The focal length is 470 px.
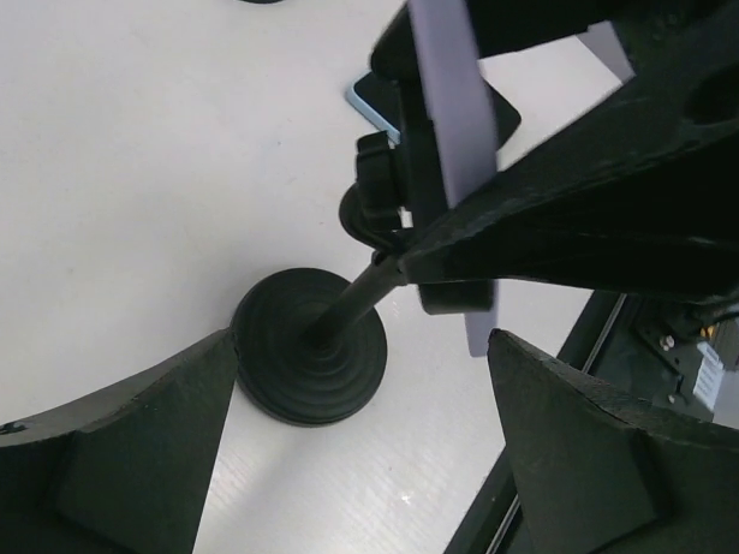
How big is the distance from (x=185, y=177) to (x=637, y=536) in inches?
13.55

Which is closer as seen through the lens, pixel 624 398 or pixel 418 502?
pixel 624 398

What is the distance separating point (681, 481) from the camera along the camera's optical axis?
5.7cm

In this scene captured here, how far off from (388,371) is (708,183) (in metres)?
0.276

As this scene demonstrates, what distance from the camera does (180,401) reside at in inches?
4.09

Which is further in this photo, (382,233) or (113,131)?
(113,131)

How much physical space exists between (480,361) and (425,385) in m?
0.056

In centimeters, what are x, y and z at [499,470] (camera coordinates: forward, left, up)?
(34.9, -9.7, -14.5)

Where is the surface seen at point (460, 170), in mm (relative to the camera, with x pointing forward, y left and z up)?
(107, -21, 24)

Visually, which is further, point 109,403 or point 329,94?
point 329,94

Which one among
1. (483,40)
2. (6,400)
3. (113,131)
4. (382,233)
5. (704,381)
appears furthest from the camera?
(704,381)

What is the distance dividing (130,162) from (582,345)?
403 mm

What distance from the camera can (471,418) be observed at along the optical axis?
1.170 feet

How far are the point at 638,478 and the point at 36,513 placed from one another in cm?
8.2

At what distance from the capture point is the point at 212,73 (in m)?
0.390

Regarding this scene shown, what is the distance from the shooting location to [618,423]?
75 millimetres

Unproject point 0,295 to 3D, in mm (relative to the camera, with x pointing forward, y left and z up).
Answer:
(269, 214, -10)

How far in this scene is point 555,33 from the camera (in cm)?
15.4

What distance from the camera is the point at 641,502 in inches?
2.57

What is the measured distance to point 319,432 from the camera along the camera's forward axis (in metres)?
0.309

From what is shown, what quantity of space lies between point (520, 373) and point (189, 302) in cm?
24.8

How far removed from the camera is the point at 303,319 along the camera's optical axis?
31.8 cm

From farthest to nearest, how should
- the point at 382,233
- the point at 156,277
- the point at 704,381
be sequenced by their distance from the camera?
the point at 704,381 → the point at 156,277 → the point at 382,233
